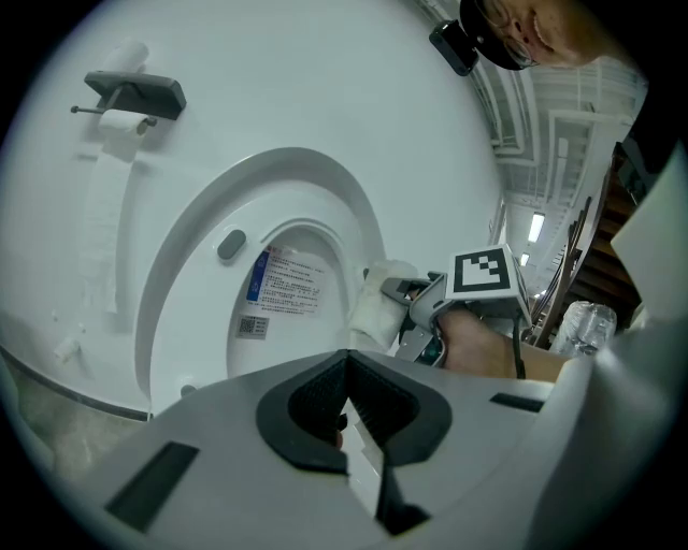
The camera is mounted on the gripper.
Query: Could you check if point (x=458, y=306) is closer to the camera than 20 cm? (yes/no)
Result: Yes
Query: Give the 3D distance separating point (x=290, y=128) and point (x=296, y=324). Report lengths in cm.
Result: 45.6 cm
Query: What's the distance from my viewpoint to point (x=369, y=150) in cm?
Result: 44.0 cm
